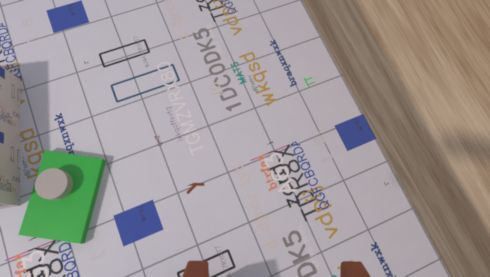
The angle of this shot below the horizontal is 74°.
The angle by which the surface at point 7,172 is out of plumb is 0°.
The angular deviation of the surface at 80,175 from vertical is 90°.
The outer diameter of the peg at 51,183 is 3.0 centimetres.
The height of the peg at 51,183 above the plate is 1.3 centimetres.
